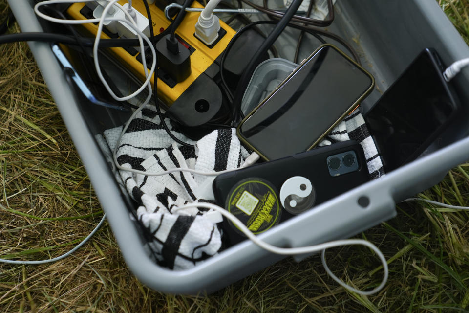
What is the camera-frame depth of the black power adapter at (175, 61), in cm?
55.6
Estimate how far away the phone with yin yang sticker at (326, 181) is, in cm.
52.4
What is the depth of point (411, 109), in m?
0.538
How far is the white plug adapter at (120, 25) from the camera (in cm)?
56.7
